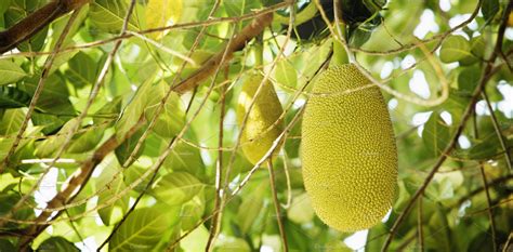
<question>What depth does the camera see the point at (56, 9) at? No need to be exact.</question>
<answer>about 261 centimeters</answer>
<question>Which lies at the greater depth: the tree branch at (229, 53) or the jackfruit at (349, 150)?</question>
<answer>the tree branch</answer>
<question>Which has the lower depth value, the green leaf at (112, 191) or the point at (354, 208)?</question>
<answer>the point at (354, 208)</answer>
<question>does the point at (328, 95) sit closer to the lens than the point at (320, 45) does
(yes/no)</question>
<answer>yes</answer>
